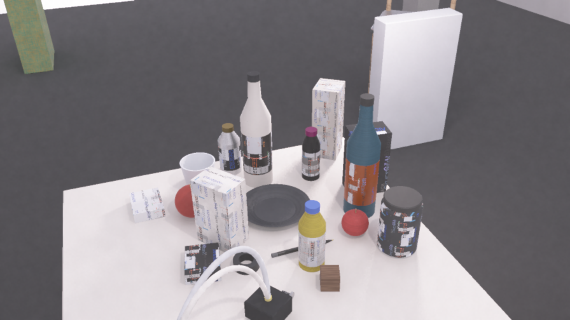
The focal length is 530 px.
1. How far is the spot at (280, 319) to the block at (329, 278)? Reply in plain English.
Approximately 0.127 m.
2. Could you work out the distance between the bottle at (362, 161) and the box at (220, 208)? Reply in plain English.
Best guess: 0.328 m.
3. What distance is there between the spot at (274, 282) and the jar at (399, 221)? Reply in plain English.
0.284 m
4. The bottle at (362, 161): more than 0.48 m from the lens or not?
Yep.
5. Which has more distance from the camera: the jar at (399, 221) or the spot at (324, 87)? Reply in plain English.
That's the spot at (324, 87).
6. Tell me which of the box at (220, 208) and the spot at (34, 229) sits nearer to the lens. Reply in plain English.
The box at (220, 208).
